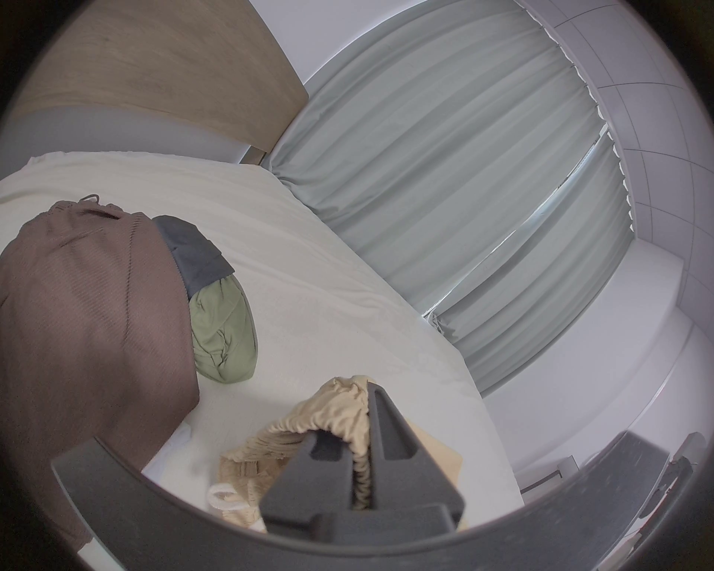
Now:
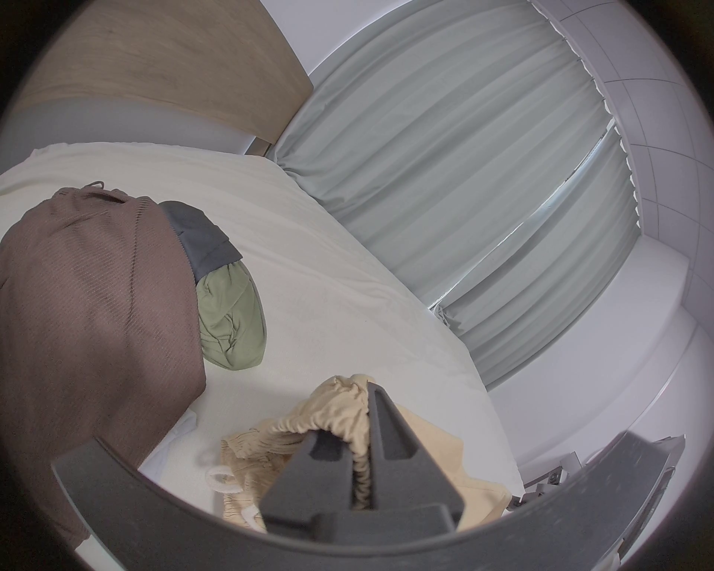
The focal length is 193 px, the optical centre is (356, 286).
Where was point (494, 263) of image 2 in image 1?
[487, 270]
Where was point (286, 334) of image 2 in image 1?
[278, 347]
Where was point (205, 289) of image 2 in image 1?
[198, 304]
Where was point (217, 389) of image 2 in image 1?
[210, 402]
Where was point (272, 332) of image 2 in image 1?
[263, 345]
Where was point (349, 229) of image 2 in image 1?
[343, 238]
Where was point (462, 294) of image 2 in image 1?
[455, 302]
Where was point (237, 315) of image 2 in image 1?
[229, 330]
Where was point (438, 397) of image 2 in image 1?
[431, 406]
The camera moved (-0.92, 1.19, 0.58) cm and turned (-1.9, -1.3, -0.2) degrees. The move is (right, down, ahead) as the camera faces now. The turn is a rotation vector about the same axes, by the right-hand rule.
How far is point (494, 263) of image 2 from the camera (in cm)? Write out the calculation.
Same point in image 1: (487, 270)
Lens distortion: too large to triangulate
Estimated depth ≈ 112.0 cm
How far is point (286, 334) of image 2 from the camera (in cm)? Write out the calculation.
Same point in image 1: (278, 347)
Lens distortion: small
With the camera's turn undone = (278, 347) rotated by (1.9, 1.3, 0.2) degrees = (284, 339)
Shift in y = 339 - 334 = 5 px, too small to triangulate
Estimated depth ≈ 28.5 cm
